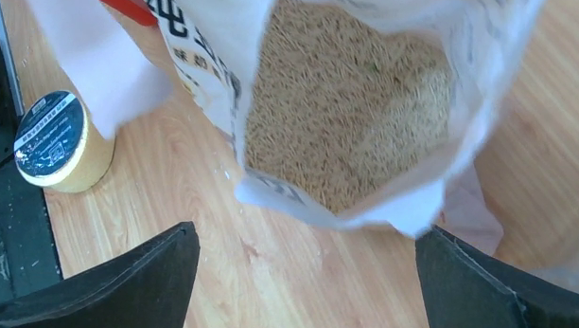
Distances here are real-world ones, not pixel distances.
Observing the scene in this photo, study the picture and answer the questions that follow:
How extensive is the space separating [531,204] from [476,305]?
0.740 ft

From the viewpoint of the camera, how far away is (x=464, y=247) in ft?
0.367

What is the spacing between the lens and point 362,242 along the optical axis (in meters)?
0.316

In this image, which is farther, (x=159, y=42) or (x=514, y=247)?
(x=159, y=42)

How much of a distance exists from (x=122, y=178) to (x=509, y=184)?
362 mm

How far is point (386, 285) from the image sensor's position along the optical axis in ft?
0.987

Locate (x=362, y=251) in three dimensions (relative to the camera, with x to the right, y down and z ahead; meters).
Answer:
(0.058, 0.069, 0.314)

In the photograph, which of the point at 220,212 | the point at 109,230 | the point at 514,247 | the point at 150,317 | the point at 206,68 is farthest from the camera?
the point at 109,230

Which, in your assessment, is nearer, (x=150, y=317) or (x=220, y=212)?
(x=150, y=317)

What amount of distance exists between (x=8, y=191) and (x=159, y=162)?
8.41 inches

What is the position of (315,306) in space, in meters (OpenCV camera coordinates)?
(0.021, 0.113, 0.317)

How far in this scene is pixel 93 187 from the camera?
44.1 cm

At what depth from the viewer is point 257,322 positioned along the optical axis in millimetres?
331

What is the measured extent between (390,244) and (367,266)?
2.5cm

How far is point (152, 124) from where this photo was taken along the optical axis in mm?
433

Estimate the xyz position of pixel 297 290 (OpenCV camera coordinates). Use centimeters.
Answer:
(0.7, 10.3, 32.6)

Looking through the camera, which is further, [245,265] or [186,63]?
[245,265]

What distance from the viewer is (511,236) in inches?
10.95

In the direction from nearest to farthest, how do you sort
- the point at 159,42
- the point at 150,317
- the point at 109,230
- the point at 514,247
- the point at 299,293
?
the point at 150,317, the point at 514,247, the point at 299,293, the point at 109,230, the point at 159,42

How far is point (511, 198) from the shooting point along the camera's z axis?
28.4 centimetres

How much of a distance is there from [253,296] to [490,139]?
0.227 meters

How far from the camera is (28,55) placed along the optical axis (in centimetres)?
54.6

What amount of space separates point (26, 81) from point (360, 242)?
478mm
